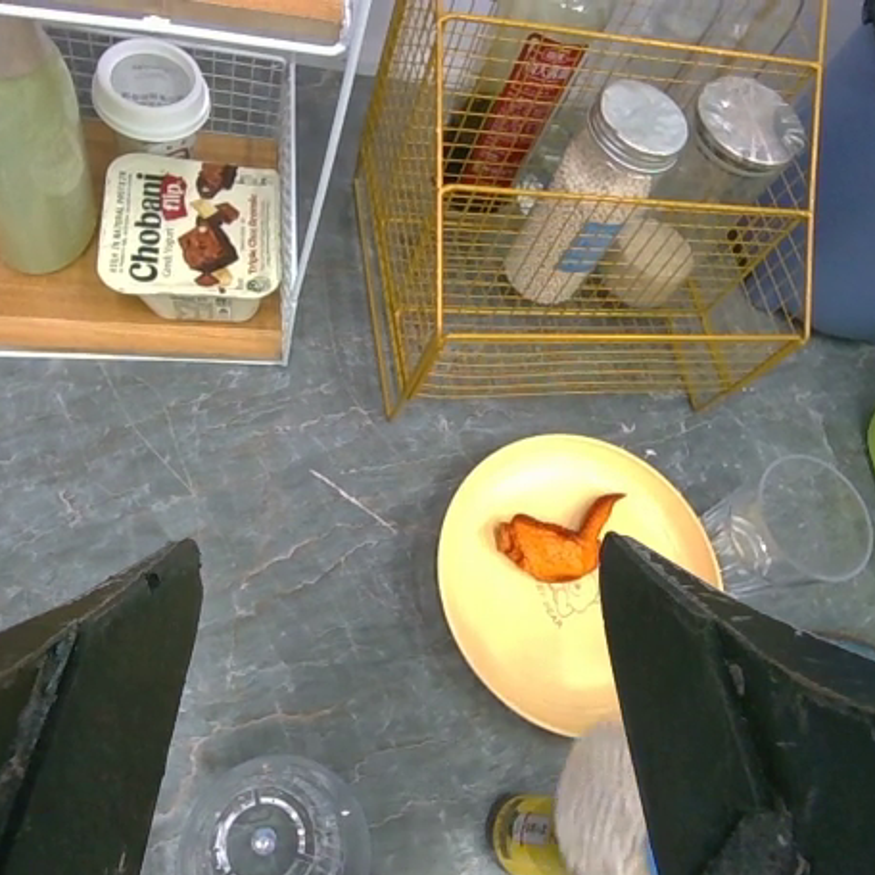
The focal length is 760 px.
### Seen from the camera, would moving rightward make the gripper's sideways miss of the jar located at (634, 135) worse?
No.

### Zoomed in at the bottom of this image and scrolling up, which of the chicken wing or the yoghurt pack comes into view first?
The chicken wing.

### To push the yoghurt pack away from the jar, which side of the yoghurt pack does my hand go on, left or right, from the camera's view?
Right.

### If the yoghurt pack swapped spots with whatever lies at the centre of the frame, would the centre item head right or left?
Left.

